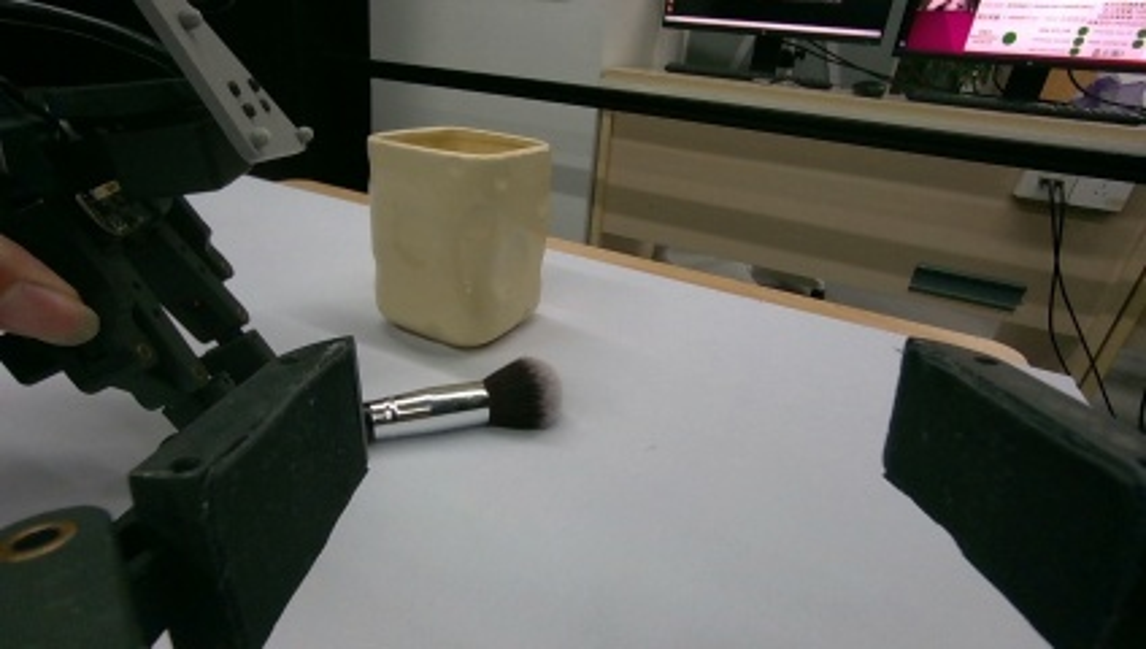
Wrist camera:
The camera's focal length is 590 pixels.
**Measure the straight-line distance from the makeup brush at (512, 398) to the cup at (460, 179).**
approximately 11.1 cm

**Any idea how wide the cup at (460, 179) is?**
approximately 9.6 cm

